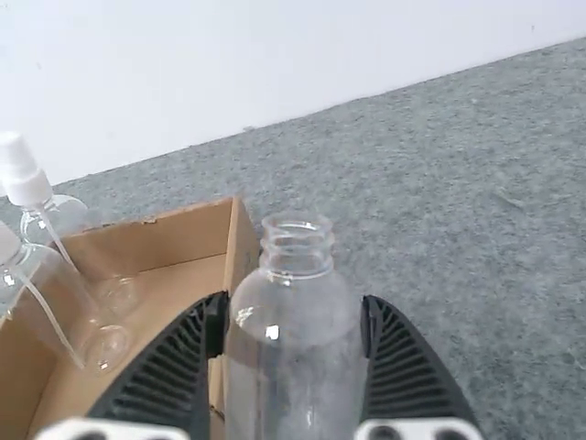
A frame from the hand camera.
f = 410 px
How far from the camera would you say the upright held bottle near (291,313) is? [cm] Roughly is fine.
12 centimeters.

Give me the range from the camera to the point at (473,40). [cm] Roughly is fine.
Roughly 45 centimeters.

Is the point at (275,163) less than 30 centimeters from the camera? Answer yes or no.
No

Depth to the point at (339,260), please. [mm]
Estimated at 302 millimeters.

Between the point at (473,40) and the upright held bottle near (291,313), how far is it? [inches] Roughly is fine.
About 17 inches, straight-line.

